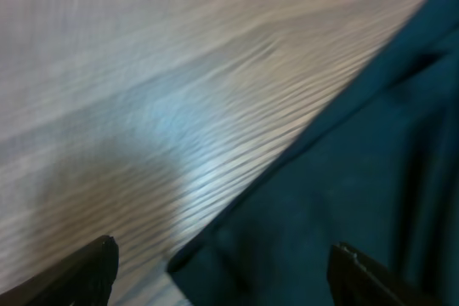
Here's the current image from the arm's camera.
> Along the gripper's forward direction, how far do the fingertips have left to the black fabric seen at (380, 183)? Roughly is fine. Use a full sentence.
The gripper's remaining advance to be level with the black fabric seen at (380, 183) is 10 centimetres.
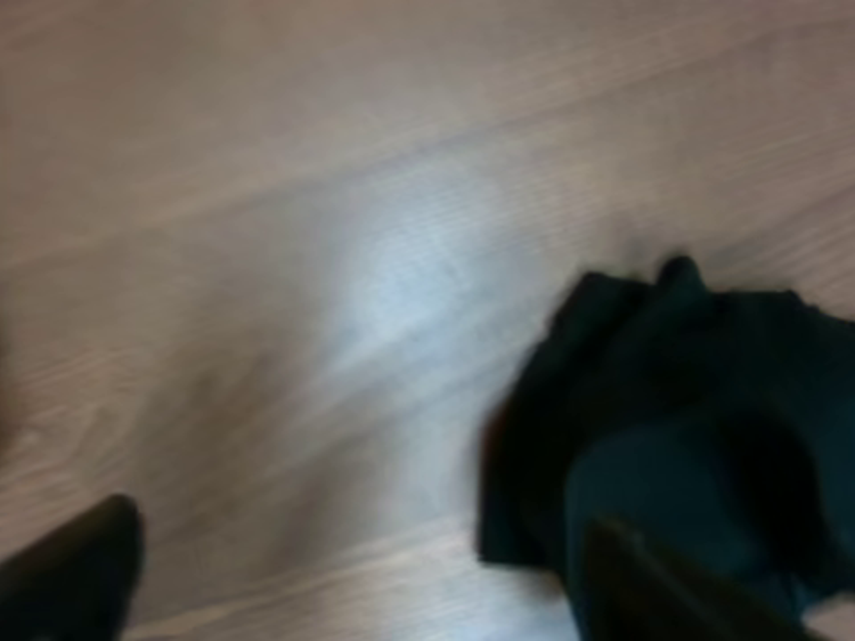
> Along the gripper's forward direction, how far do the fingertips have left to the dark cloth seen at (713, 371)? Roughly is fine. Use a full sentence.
The gripper's remaining advance to be level with the dark cloth seen at (713, 371) is 19 centimetres.
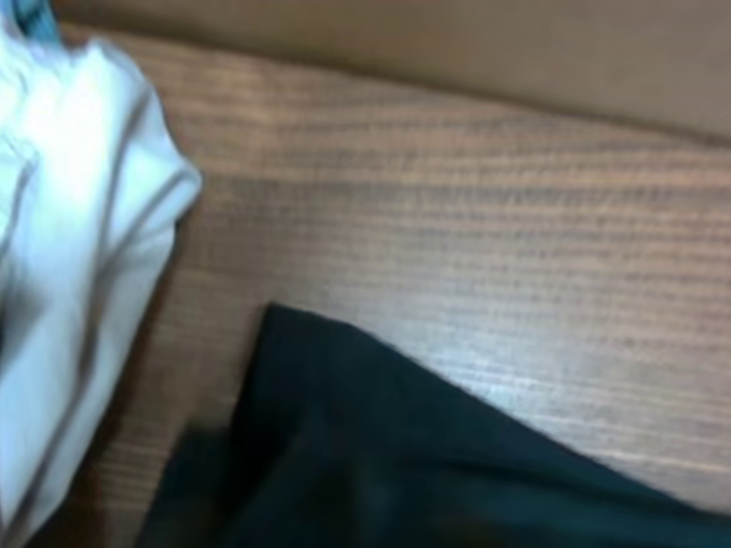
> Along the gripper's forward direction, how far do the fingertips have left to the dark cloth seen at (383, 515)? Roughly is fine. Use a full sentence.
The gripper's remaining advance to be level with the dark cloth seen at (383, 515) is 7 centimetres.
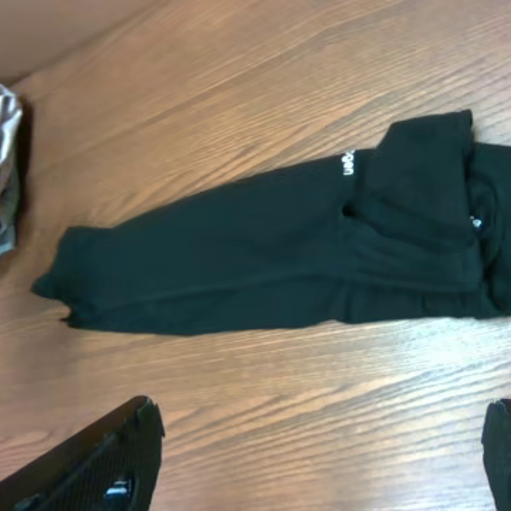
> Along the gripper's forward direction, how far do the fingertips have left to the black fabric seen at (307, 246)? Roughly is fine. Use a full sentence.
The gripper's remaining advance to be level with the black fabric seen at (307, 246) is 35 centimetres.
